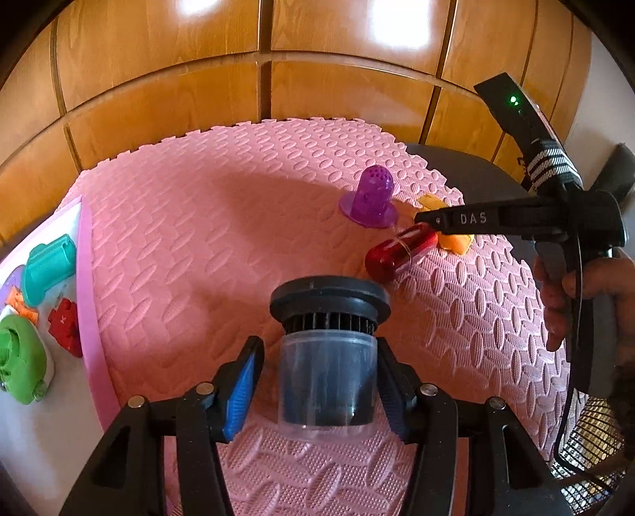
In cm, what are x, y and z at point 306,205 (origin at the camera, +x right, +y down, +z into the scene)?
(-0.8, -6.4, 21.3)

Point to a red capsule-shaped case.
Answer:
[398, 252]

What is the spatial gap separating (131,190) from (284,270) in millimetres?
227

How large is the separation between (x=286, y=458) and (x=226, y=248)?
145mm

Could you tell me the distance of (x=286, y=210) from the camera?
206 millimetres

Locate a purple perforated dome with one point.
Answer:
(371, 197)

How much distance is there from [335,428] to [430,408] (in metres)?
0.036

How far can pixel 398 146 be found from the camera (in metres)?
0.343

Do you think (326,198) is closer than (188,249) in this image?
No

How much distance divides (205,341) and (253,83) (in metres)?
0.405

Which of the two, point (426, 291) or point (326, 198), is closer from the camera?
point (426, 291)

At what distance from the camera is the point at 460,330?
149 mm

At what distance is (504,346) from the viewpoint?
5.55 inches

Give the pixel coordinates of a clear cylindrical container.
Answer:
[327, 381]

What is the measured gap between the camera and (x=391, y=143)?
34.6cm

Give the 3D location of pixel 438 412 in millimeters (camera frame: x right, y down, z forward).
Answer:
(39, 43, 62)

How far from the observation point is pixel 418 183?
0.891 ft

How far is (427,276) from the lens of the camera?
6.97 inches

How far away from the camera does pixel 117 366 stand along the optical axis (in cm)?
10.7
